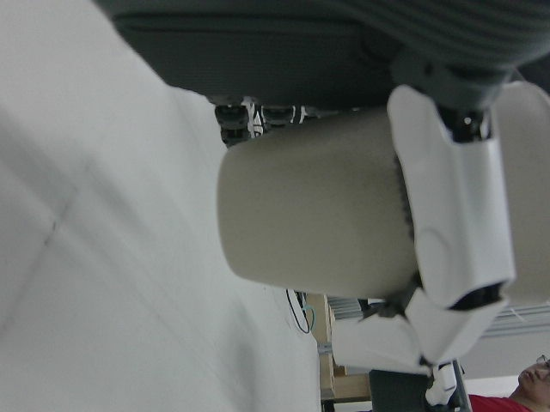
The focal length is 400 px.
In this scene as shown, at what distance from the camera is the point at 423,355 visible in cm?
9.7

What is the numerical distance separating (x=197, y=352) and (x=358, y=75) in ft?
1.270

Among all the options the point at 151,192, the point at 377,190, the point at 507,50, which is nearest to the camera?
the point at 507,50

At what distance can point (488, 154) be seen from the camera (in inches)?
2.92

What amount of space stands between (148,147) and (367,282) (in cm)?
30.3

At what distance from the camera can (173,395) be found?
356 mm

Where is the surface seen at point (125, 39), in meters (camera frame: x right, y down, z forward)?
(-0.032, -0.035, 0.083)

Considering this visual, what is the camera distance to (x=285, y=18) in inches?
2.95

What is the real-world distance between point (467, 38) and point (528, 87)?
5.1cm

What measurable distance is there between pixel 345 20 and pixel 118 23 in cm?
4.5

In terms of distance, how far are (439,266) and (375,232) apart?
0.026 meters

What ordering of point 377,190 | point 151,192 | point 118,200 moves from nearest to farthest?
point 377,190 → point 118,200 → point 151,192

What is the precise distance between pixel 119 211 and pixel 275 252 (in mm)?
222

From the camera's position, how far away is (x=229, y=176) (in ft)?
0.392

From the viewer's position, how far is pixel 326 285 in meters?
0.117

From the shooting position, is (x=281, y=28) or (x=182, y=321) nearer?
(x=281, y=28)

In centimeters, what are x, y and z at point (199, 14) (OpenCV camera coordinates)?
(-1.5, -3.7, 7.6)

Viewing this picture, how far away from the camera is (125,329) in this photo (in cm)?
29.3

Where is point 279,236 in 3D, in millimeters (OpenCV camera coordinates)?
(1, 9, 115)

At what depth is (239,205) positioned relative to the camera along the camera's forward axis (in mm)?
118

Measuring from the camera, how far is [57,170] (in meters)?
0.237

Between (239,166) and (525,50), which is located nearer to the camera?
(525,50)

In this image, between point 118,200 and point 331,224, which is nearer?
point 331,224
